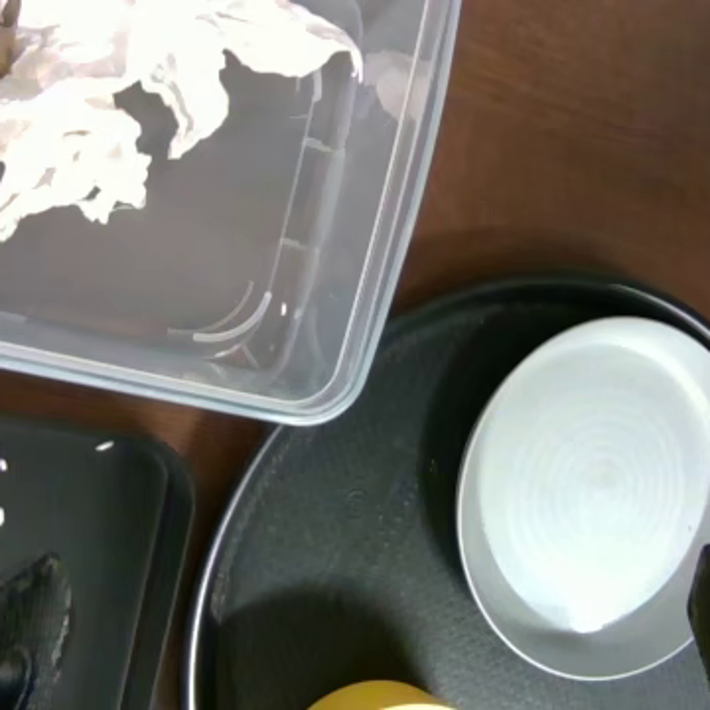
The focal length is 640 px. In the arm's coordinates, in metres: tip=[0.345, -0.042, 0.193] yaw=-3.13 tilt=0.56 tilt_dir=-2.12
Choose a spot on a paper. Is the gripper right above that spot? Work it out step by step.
Paper: at (44, 125)
Going straight down, the gripper lands at: (241, 433)
Offset right in the picture ≈ -0.075 m
Offset up in the picture ≈ 0.117 m
Picture right, in the arm's axes = (cos(yaw), sin(yaw)) = (cos(-3.13), sin(-3.13)) = (-1.000, -0.012)
Picture up, in the arm's axes = (-sin(yaw), cos(yaw)) = (0.012, -1.000)
Move = offset right × picture right + offset up × picture up = -0.075 × (-1.000, -0.012) + 0.117 × (0.012, -1.000) = (0.076, -0.116) m
New position = tip + move = (0.345, -0.042) + (0.076, -0.116) = (0.421, -0.158) m
Length of the move = √(0.076² + (-0.116)²) = 0.139 m
Lined up (within 0.02 m)? 0.139 ≥ 0.02, so no
